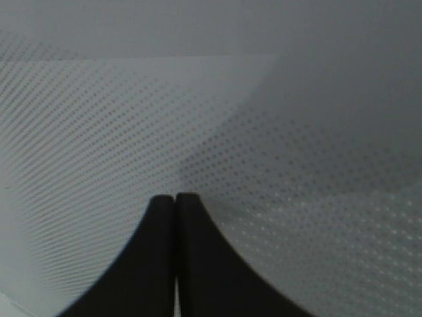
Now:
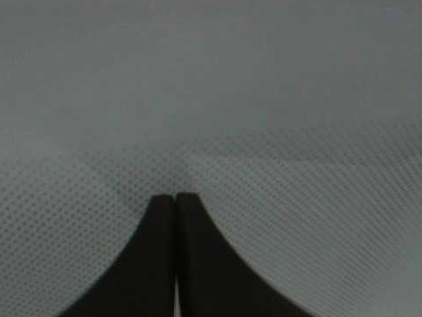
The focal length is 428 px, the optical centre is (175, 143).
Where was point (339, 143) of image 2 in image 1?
out of view
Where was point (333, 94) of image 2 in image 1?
out of view
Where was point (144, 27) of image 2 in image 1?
out of view
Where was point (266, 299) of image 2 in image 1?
on the gripper
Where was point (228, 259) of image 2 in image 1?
on the gripper
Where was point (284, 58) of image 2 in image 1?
out of view
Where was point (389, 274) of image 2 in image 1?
out of view
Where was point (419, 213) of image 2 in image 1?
out of view
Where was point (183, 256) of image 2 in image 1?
on the gripper
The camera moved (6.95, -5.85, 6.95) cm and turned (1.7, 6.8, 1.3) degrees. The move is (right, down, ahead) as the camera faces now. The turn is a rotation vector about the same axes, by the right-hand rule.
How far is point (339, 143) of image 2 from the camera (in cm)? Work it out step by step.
Same point in image 1: out of view, so can't triangulate
Depth by eye ≈ 14.2 cm
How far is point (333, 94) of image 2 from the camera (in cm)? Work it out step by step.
Same point in image 1: out of view, so can't triangulate
Depth by eye ≈ 13.3 cm
